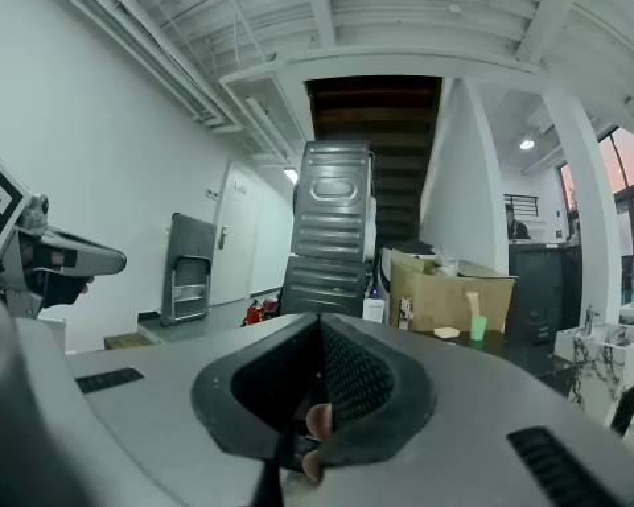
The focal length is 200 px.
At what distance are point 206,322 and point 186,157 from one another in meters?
1.838

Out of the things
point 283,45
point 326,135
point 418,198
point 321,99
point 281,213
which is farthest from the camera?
point 281,213

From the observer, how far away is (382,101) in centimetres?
152.4

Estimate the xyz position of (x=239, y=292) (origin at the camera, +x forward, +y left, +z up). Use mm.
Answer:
(3090, 1213, -640)

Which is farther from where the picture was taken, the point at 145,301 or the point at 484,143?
the point at 145,301

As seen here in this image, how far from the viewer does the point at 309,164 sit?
1.300 m

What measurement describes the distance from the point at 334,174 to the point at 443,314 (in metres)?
1.033

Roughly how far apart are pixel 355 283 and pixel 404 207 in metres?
1.837

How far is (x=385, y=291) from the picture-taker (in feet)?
5.479

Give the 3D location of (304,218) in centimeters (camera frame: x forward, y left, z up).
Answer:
(128.6, 8.3, 22.7)

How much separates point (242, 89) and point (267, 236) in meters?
2.542

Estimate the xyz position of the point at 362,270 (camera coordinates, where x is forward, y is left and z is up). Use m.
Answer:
(1.198, -0.273, -0.103)

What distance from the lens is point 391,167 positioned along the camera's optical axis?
2027 millimetres

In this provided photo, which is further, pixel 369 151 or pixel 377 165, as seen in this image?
pixel 377 165

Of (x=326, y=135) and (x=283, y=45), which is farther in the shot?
(x=326, y=135)

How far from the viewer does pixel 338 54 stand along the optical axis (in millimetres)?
1048

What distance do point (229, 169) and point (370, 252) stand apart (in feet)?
7.614

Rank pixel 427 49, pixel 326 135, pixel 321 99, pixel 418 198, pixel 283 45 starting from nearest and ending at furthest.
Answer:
pixel 427 49, pixel 283 45, pixel 321 99, pixel 326 135, pixel 418 198

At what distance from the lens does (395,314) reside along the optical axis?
1.106 metres

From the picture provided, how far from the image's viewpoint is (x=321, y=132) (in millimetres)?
1939

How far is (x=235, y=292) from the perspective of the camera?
3.006m

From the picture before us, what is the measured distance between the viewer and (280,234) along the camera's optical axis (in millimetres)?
4179

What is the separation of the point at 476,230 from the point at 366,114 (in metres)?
1.472
